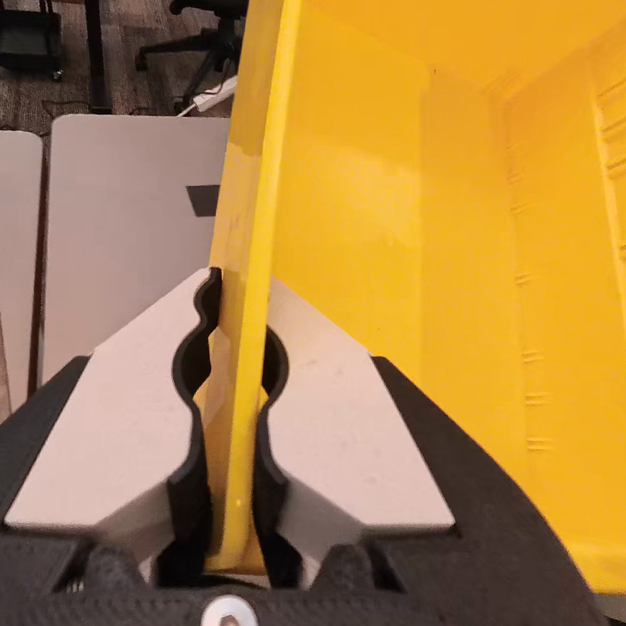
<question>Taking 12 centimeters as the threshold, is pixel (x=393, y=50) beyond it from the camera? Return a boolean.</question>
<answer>true</answer>
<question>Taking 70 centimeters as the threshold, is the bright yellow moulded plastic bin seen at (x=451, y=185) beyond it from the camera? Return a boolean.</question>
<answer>false</answer>
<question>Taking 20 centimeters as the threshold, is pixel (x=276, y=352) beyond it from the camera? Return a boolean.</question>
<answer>false</answer>
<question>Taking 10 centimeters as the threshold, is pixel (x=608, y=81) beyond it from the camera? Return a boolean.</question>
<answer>true</answer>
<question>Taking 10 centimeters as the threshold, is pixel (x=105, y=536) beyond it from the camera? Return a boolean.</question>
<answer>false</answer>
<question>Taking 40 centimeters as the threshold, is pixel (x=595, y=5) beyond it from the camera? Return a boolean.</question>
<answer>false</answer>
